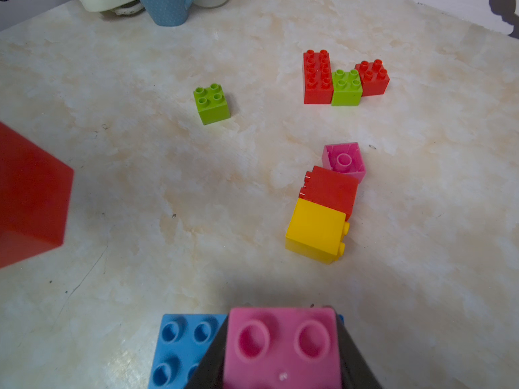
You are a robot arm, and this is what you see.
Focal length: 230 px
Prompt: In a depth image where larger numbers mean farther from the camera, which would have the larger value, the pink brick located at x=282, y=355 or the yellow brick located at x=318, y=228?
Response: the yellow brick

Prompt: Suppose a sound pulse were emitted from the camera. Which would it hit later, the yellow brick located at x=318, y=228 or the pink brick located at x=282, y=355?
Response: the yellow brick

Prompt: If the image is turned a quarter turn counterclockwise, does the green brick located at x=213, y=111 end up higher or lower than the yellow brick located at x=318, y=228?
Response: lower

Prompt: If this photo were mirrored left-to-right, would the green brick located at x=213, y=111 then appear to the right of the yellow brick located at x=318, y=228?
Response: yes

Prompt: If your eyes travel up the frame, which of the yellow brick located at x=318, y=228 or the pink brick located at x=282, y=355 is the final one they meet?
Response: the yellow brick

